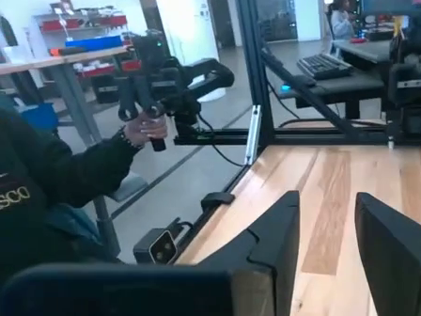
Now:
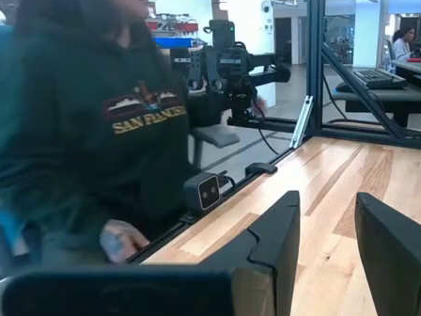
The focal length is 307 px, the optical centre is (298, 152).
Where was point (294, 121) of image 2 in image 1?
[245, 133]
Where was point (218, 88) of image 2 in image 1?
[156, 114]
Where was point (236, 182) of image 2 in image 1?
[193, 223]
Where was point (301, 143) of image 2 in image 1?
[256, 157]
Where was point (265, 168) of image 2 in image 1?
[221, 199]
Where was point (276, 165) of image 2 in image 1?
[232, 192]
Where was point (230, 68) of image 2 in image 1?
[165, 90]
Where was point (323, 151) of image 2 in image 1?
[281, 164]
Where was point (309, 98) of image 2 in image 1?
[256, 107]
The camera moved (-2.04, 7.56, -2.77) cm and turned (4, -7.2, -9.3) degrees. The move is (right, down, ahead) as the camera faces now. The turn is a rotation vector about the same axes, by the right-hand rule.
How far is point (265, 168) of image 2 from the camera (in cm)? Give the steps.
Match in image 1: (221, 199)
Lens distortion: small
With the camera's turn undone = (221, 199) rotated by (-4, 7.2, 9.3) degrees = (252, 210)
Disparity in y = 210 − 168 = 42 px
Pixels from centre = 210 − 152 = 58 px
Depth = (focal length × move down − pixels from centre × move ahead) / disparity = (307 × 7.56 − 58 × (-2.77)) / 42 = (2320.92 − (-160.66)) / 42 = 2481.58 / 42 = 59.1 cm
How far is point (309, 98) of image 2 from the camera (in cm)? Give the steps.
Match in image 1: (256, 107)
Lens distortion: small
With the camera's turn undone = (256, 107) rotated by (-4, 7.2, 9.3) degrees = (301, 126)
Disparity in y = 126 − 98 = 28 px
Pixels from centre = 126 − 152 = -26 px
Depth = (focal length × move down − pixels from centre × move ahead) / disparity = (307 × 7.56 − (-26) × (-2.77)) / 28 = (2320.92 − 72.02) / 28 = 2248.9 / 28 = 80.3 cm
